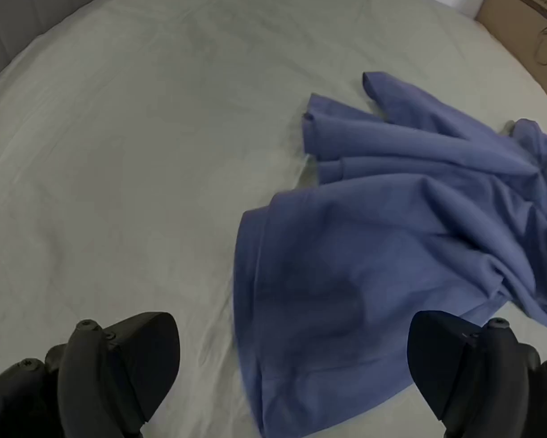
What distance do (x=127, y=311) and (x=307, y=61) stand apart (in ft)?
0.965

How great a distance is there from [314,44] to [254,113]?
0.537 feet

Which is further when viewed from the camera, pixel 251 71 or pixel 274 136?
pixel 251 71

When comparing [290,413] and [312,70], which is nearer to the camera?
[290,413]

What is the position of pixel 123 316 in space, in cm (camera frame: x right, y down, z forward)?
(-9.3, 6.1, 13.4)

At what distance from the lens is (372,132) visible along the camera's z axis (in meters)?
0.178

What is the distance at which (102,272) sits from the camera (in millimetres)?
144

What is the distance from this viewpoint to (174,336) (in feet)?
0.330

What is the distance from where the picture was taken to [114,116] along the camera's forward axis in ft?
0.677

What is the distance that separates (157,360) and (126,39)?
1.413 ft

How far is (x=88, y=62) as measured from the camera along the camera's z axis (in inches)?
10.22

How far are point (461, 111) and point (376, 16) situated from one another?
0.288 m

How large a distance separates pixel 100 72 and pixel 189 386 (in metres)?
0.355

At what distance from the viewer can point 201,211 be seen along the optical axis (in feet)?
0.546

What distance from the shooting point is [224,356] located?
0.425 feet

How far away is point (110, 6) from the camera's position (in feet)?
1.295

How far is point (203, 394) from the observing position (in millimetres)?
119

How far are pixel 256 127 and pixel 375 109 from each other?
0.121 meters

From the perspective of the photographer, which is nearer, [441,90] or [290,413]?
[290,413]

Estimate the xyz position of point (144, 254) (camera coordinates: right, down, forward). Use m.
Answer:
(-0.084, 0.024, 0.152)

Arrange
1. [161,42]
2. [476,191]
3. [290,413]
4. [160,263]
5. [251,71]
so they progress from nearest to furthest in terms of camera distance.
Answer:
1. [290,413]
2. [160,263]
3. [476,191]
4. [251,71]
5. [161,42]

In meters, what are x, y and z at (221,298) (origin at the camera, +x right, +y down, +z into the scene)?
(-0.031, 0.047, 0.143)

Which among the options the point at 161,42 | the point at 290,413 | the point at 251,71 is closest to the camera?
the point at 290,413
